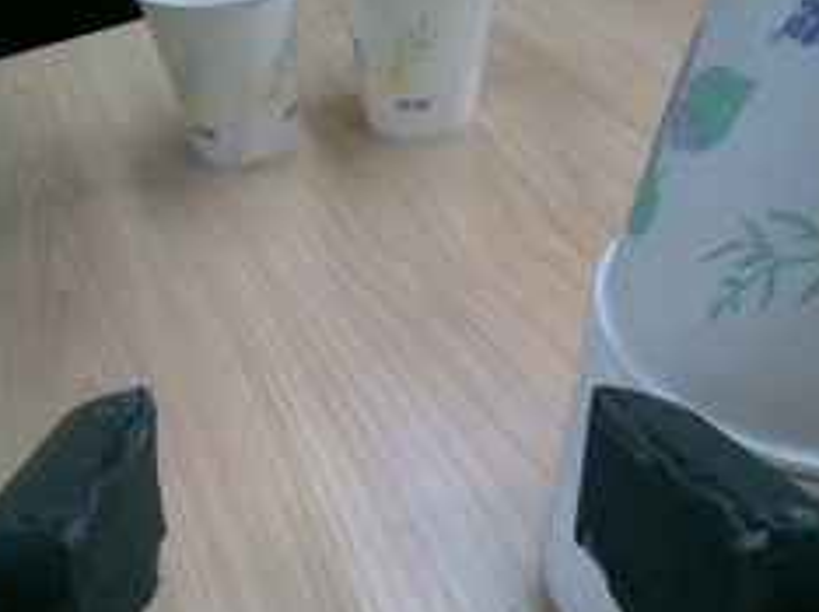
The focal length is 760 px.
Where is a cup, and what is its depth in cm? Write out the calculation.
Position in the image: (418, 19)
Endpoints: (358, 62), (481, 62)
Size in pixels = 481 - 358 = 123 px
Actual size ≈ 5.5 cm
Distance from the camera = focal length * actual size / size in pixels = 760 * 5.5 / 123 = 34.0 cm
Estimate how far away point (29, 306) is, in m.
0.314
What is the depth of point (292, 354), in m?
0.275
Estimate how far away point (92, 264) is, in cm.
32.7
